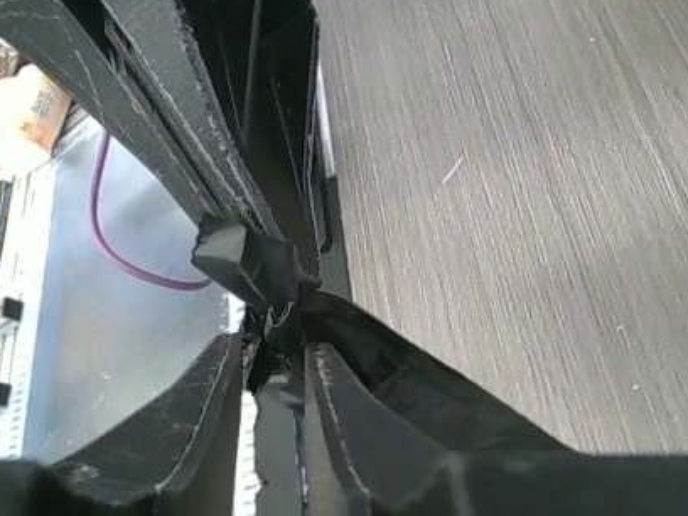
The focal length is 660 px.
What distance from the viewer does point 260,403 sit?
1.709ft

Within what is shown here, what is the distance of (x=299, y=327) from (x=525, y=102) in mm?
383

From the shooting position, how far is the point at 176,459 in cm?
7.7

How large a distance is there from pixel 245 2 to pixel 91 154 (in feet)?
2.525

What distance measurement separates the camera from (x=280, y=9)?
6.91 inches

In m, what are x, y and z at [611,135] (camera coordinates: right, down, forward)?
(0.167, -0.076, 0.432)

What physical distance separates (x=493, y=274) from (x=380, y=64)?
0.773ft

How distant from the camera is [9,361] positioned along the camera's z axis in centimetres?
79.4

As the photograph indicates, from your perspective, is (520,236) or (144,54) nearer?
(144,54)

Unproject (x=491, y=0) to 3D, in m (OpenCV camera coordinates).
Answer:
(0.115, -0.201, 0.533)

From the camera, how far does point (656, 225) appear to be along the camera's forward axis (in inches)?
15.56

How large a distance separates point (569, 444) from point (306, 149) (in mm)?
279

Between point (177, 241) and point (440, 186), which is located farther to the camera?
point (177, 241)

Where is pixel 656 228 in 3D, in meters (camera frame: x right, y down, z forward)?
(0.178, -0.017, 0.394)

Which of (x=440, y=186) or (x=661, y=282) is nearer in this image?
(x=661, y=282)

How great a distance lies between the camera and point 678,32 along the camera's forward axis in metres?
0.430

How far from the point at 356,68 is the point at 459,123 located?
140mm

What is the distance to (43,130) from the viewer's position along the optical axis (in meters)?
0.912

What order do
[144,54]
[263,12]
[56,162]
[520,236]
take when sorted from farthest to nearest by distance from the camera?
[56,162], [520,236], [263,12], [144,54]

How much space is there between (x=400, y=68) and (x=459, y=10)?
0.064m

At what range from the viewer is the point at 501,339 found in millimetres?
425

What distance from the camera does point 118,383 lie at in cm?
64.7

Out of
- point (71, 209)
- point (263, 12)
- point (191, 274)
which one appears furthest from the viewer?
point (71, 209)
